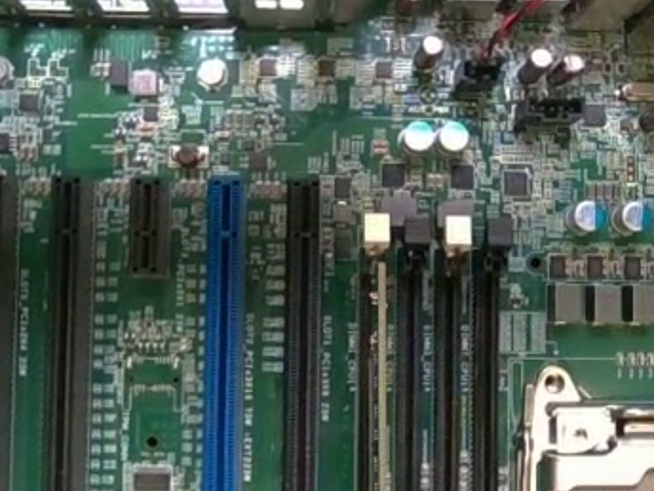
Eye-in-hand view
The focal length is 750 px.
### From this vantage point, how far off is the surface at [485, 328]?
200 millimeters

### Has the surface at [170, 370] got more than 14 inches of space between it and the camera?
no

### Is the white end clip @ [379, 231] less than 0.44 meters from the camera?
yes

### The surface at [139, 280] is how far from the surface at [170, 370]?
25 millimeters

